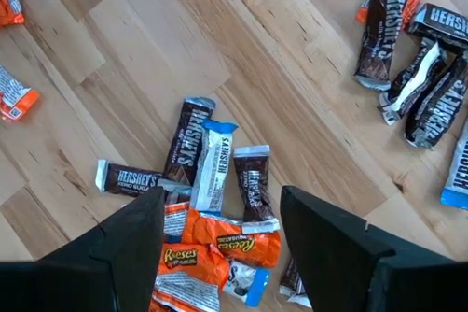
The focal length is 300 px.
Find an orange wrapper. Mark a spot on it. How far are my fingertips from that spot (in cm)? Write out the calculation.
Where the fingertips would meet: pixel (228, 199), depth ≈ 10.9 cm
Orange wrapper: pixel (254, 248), depth ≈ 26.0 cm
Ahead = object depth - fingertip depth = 26.0 - 10.9 = 15.1 cm
Right of the fingertips ≈ 3.7 cm
Down from the fingertips ≈ 6.8 cm
Straight-line distance = sqrt(ahead^2 + right^2 + down^2) = sqrt(15.1^2 + 3.7^2 + 6.8^2) = 17.0 cm
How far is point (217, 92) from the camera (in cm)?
27.9
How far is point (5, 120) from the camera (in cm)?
30.0
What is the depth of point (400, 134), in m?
0.262
